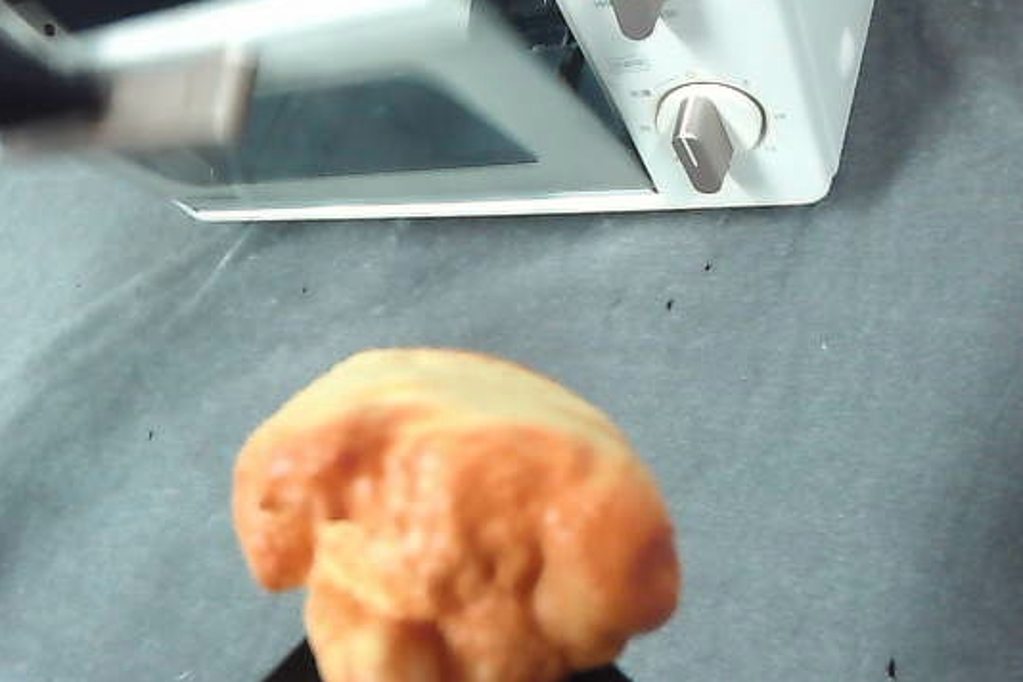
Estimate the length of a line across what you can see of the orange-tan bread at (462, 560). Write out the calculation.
Physical size ≈ 4.0 cm
Endpoints: (282, 410), (591, 668)
Size in the image = √((591 − 282)² + (668 − 410)²) = 403 px
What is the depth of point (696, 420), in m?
0.342
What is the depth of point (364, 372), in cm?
9.8
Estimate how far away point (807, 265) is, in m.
0.346
